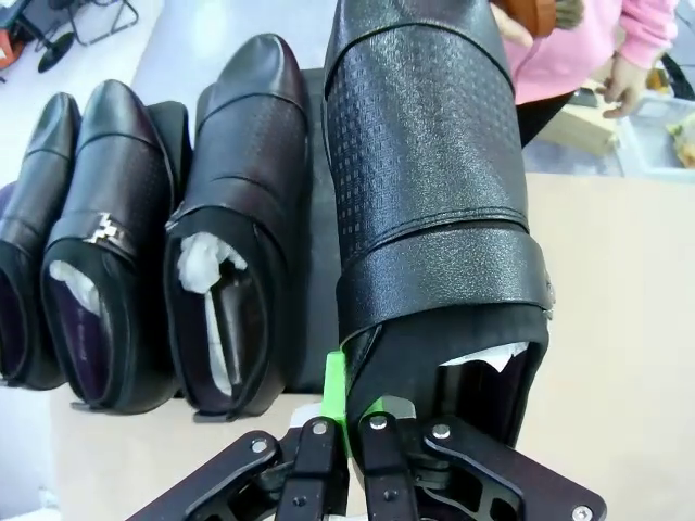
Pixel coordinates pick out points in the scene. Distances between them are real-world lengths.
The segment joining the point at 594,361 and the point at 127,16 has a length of 2.73 m.
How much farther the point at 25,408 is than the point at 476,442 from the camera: 1.27 m.
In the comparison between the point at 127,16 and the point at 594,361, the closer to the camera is the point at 594,361.
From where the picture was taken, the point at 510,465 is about 0.08 m away.
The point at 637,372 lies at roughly 0.31 m from the camera.
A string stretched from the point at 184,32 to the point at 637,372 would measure 2.23 m.
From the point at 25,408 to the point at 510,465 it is 2.15 m.
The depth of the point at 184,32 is 1.68 m.
